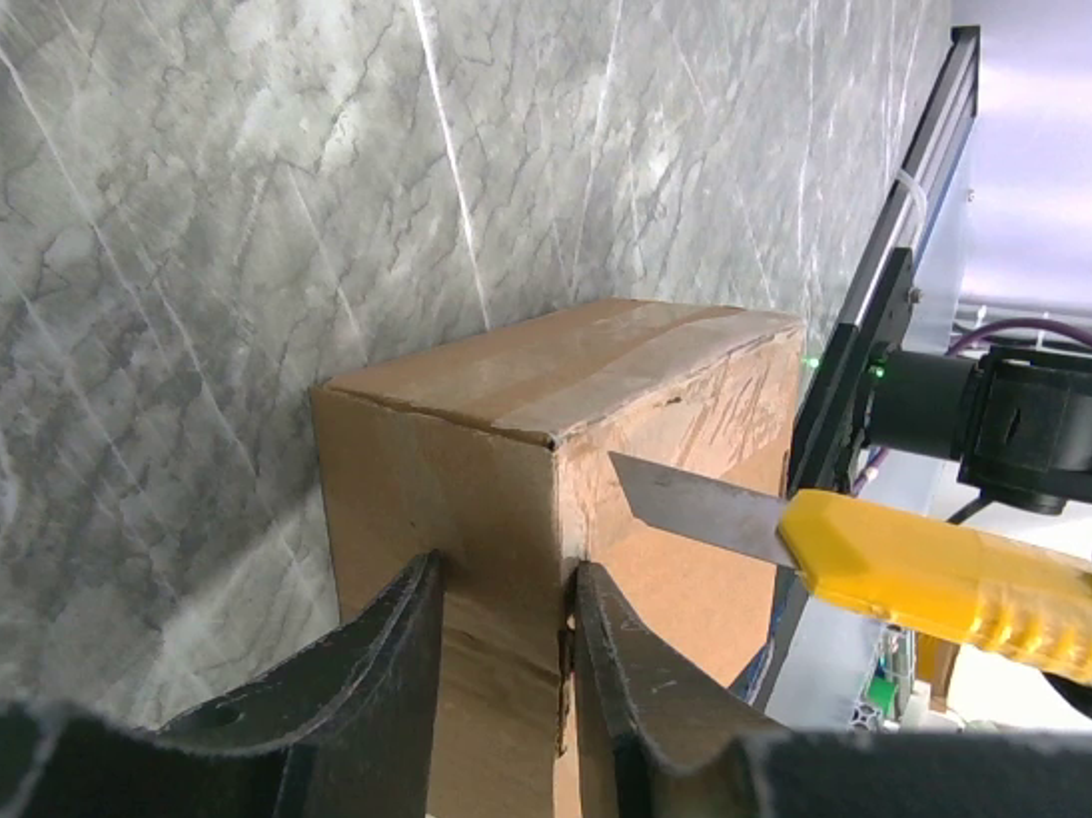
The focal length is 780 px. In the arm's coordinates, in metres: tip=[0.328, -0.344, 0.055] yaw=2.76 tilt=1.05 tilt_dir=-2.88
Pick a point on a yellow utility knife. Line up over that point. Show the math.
Yellow utility knife: pixel (961, 593)
Spot straight below the gripper: (352, 523)
Offset right in the image ≈ 0.008 m
Offset up in the image ≈ 0.015 m, ignoring height (the point only appears below the landing spot because of the viewpoint)
Image right, in the arm's axes = (cos(yaw), sin(yaw)) = (cos(2.76), sin(2.76)) = (-0.928, 0.372)
Image up, in the arm's axes = (-sin(yaw), cos(yaw)) = (-0.372, -0.928)
Move = offset right × image right + offset up × image up = 0.008 × (-0.928, 0.372) + 0.015 × (-0.372, -0.928) = (-0.013, -0.011) m
New position = tip + move = (0.328, -0.344) + (-0.013, -0.011) = (0.315, -0.355) m
Length of the move = √((-0.013)² + (-0.011)²) = 0.017 m
Lined up already (within 0.02 m)? 0.017 < 0.02, so yes
